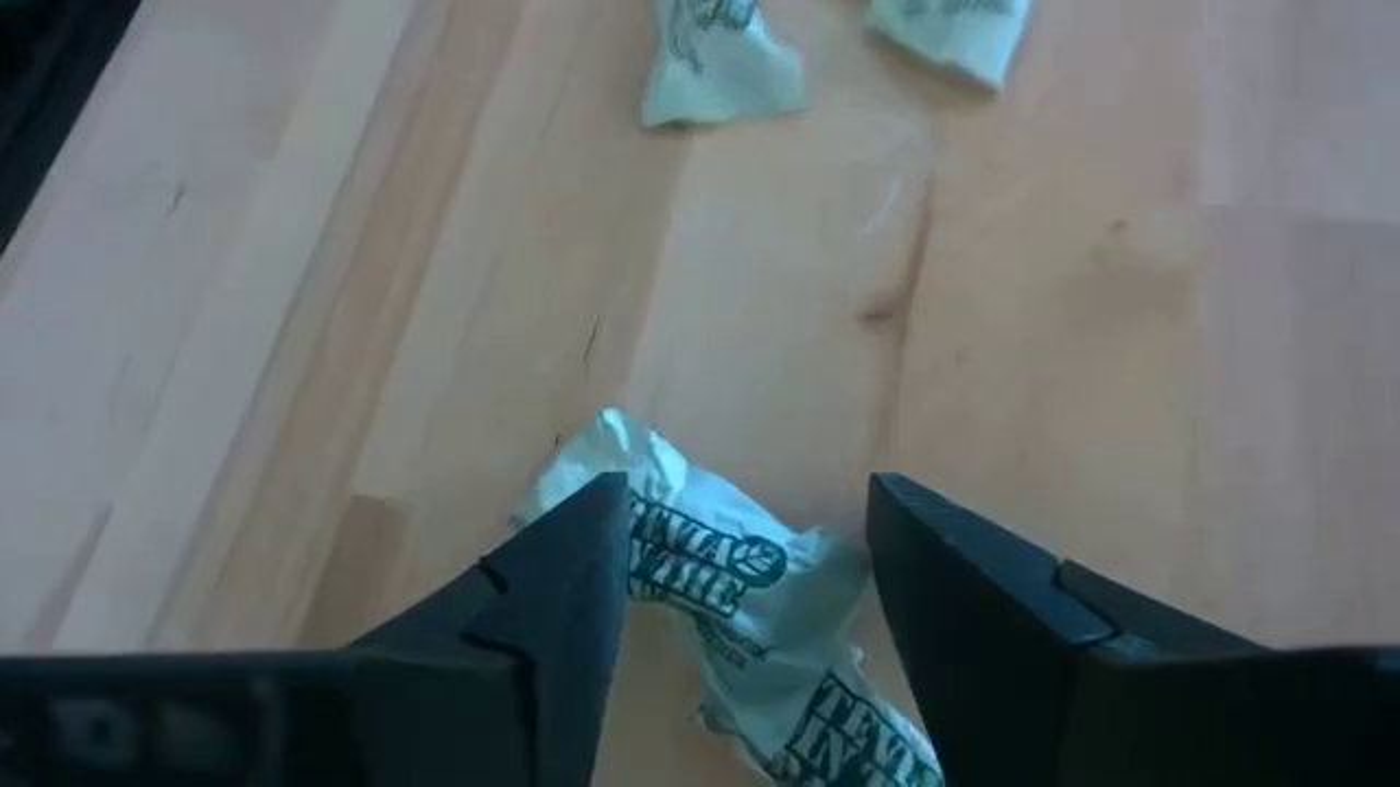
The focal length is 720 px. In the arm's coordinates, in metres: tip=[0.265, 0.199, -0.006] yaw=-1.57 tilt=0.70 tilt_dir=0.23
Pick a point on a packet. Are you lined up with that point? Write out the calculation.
Packet: pixel (760, 582)
Where the gripper would land if lowered vertically: (768, 511)
Offset right in the picture ≈ -0.001 m
Offset up in the picture ≈ -0.011 m
Picture right, in the arm's axes = (cos(yaw), sin(yaw)) = (cos(-1.57), sin(-1.57)) = (0.001, -1.000)
Picture up, in the arm's axes = (-sin(yaw), cos(yaw)) = (1.000, 0.001)
Move = offset right · picture right + offset up · picture up = -0.001 · (0.001, -1.000) + (-0.011) · (1.000, 0.001) = (-0.011, 0.001) m
Goal = tip + move = (0.265, 0.199) + (-0.011, 0.001) = (0.254, 0.200) m
Distance to move = √((-0.011)² + 0.001²) = 0.011 m
Lined up (within 0.02 m)? 0.011 < 0.02, so yes
